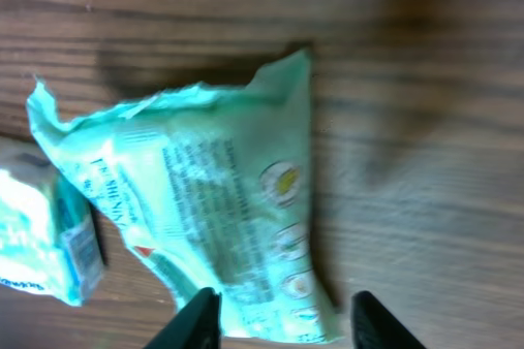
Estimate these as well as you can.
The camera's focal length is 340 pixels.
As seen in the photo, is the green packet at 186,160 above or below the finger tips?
above
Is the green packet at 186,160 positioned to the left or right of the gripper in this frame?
left
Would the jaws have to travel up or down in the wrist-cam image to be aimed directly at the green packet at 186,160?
up
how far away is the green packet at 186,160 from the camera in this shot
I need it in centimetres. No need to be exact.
around 8 centimeters
